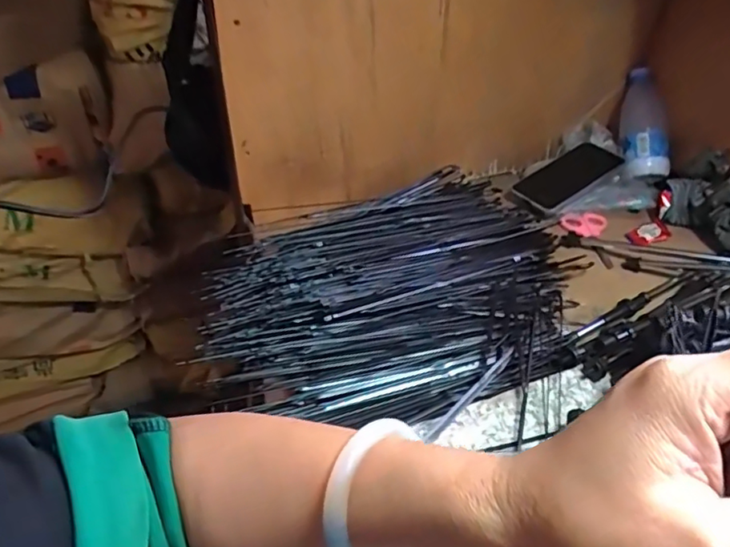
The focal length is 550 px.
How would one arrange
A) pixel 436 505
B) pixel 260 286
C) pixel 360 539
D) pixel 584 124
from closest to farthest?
1. pixel 436 505
2. pixel 360 539
3. pixel 260 286
4. pixel 584 124

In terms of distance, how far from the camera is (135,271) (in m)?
1.12

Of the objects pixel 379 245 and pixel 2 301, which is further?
pixel 2 301

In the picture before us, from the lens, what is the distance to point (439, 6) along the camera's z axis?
62.8cm

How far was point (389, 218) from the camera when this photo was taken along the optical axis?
24.75 inches

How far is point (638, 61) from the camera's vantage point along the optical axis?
803 millimetres

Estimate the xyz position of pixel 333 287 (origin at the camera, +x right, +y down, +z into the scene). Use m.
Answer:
(-0.030, 0.013, 0.541)

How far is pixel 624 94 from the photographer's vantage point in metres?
0.82

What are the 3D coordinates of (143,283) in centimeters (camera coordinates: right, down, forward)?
(-47.6, 2.3, 121.0)

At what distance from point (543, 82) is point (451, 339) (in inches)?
16.37

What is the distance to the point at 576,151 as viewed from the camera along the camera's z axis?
79.3 cm

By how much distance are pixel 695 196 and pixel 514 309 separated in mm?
354

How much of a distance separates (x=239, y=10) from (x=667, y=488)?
51.8 centimetres

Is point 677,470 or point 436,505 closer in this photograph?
point 677,470

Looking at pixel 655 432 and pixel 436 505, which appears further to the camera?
pixel 436 505

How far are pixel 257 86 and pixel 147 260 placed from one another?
614 mm

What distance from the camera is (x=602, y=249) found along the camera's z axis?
67.9 cm

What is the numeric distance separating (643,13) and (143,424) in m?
0.81

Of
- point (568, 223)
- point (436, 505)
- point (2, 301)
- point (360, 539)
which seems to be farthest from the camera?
point (2, 301)

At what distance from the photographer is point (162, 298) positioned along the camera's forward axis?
4.205 ft

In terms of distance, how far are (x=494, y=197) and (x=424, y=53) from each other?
0.626ft

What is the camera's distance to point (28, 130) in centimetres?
93.9

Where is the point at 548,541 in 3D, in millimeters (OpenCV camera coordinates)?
(60, 87, 176)
